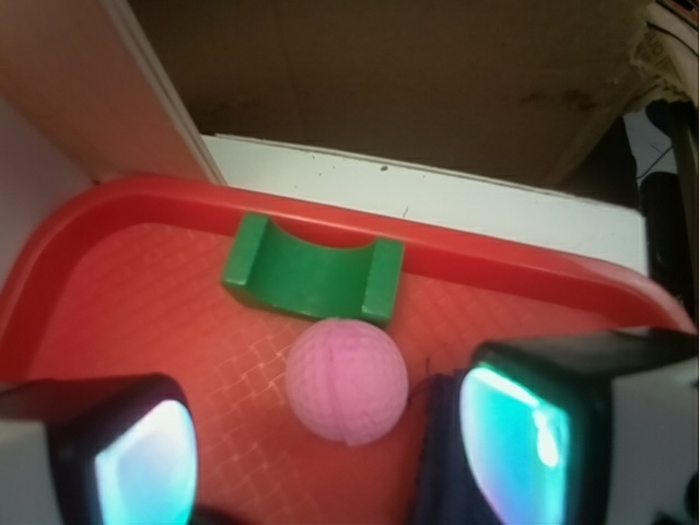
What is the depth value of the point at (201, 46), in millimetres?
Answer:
186 mm
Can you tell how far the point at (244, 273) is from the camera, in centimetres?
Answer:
13.2 cm
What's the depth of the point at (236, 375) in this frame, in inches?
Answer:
5.9 in
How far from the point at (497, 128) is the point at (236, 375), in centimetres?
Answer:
20.4 cm
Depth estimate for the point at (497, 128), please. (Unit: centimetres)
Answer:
21.7 cm
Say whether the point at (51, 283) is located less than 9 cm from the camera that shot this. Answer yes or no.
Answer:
no
